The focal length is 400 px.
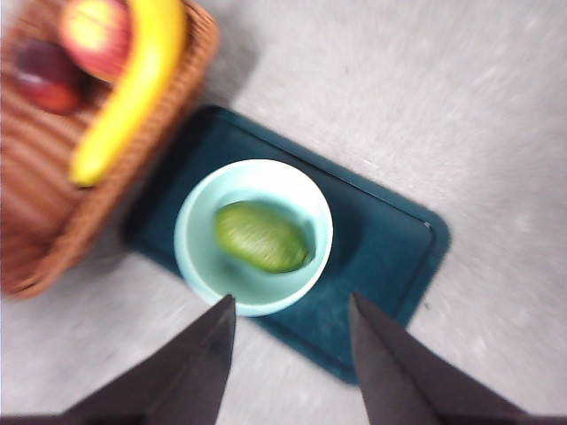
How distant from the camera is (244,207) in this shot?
321mm

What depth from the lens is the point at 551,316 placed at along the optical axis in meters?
0.324

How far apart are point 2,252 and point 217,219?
0.659 ft

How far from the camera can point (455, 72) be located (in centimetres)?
38.3

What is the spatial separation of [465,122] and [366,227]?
5.31 inches

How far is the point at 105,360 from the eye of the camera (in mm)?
362

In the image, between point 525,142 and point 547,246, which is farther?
point 525,142

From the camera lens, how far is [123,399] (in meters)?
0.070

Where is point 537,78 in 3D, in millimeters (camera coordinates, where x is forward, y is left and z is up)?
(371, -228, 123)

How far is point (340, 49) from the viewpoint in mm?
403

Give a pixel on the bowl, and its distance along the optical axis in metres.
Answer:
(197,213), 0.328 metres

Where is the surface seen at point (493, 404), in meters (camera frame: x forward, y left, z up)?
(0.068, -0.034, -0.033)

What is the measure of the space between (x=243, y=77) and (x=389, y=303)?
26.2 centimetres

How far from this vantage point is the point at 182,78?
0.346m

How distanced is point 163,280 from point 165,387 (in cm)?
31.5

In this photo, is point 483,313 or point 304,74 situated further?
point 304,74

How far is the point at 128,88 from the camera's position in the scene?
34.2 cm

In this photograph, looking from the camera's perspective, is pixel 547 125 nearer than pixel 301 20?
Yes

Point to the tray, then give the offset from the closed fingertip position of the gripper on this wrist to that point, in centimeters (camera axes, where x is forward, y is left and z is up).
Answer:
(390, 249), offset (22.6, -8.6, -0.3)
